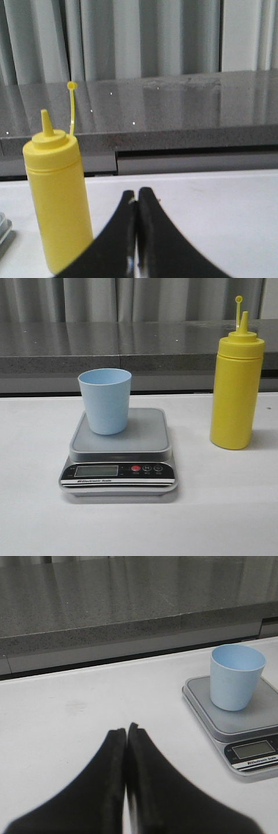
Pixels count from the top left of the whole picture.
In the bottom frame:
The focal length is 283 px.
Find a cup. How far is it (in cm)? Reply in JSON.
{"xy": [236, 676], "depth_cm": 40.1}
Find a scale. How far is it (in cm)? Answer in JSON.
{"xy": [275, 707], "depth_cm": 44.8}
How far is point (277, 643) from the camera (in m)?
0.690
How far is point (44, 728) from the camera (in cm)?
48.1
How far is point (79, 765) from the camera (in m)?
0.414
